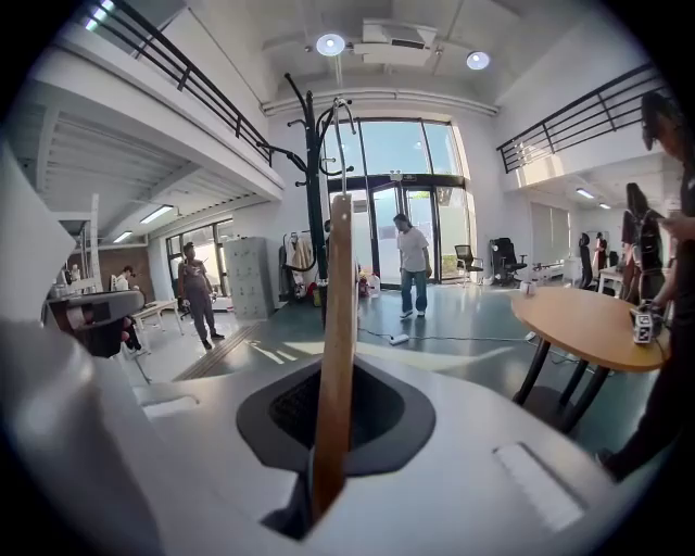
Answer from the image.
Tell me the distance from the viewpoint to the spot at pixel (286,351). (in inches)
About 73.2 inches
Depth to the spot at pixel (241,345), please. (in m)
About 2.100 meters
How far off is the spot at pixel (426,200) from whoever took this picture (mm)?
About 3688 millimeters
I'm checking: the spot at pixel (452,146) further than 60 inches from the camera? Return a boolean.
True
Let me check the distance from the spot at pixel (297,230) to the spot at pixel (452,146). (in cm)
About 479.6 centimeters
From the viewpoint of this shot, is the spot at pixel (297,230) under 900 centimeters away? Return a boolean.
True
